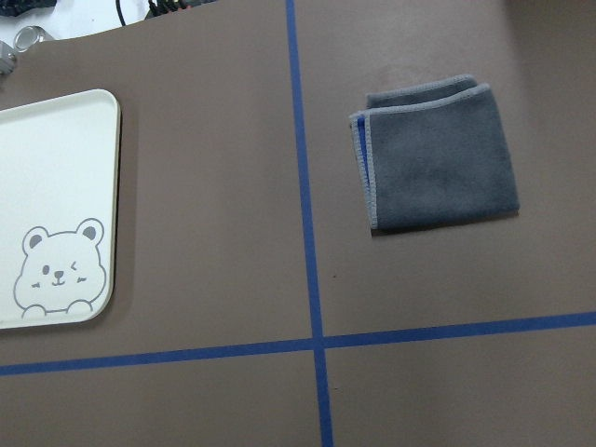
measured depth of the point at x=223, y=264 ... 16.5in
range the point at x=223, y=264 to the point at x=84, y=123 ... 9.9in
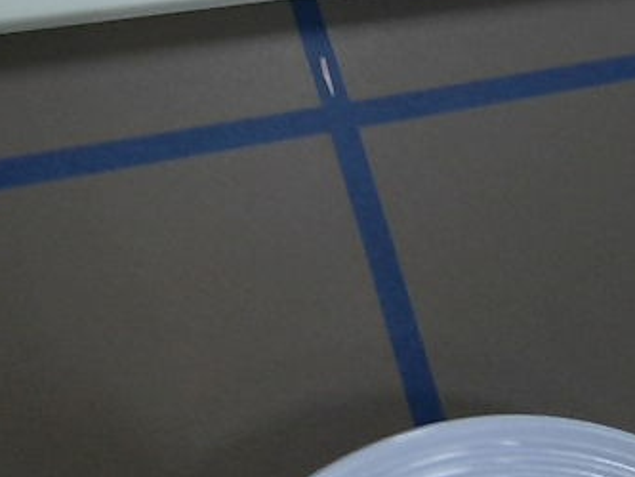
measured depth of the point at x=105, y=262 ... 10.4in
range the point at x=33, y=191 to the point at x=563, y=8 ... 8.0in
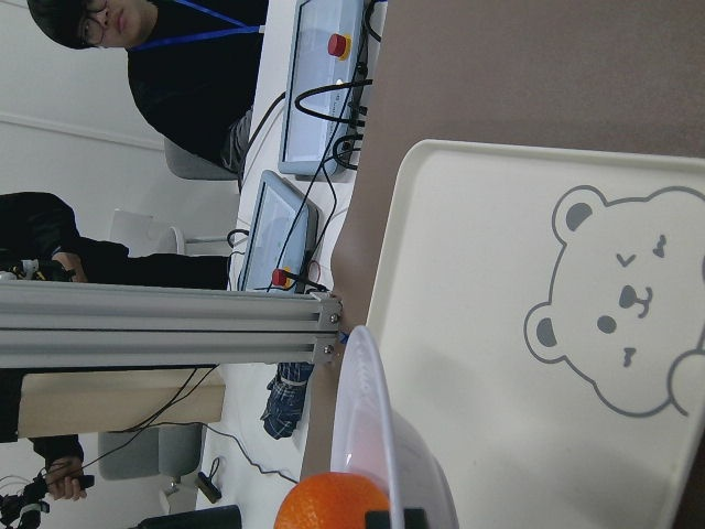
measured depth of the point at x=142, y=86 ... 48.0in
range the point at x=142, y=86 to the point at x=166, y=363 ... 39.3in
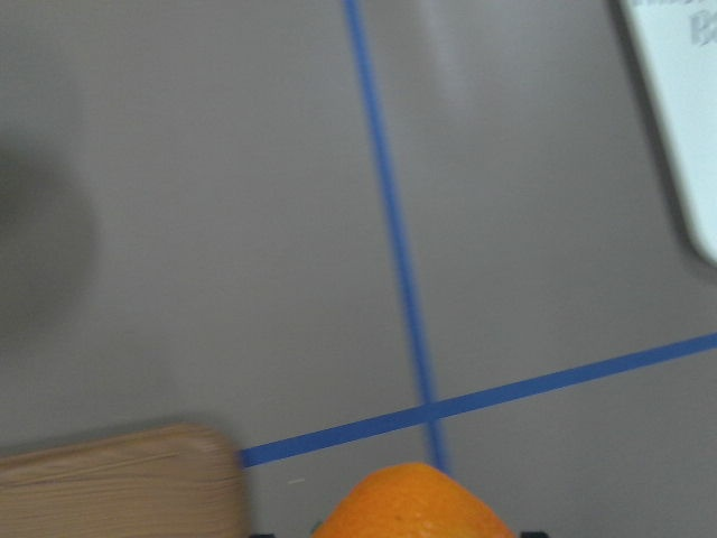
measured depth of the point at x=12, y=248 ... 11.4in
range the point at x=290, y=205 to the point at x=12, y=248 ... 6.2in
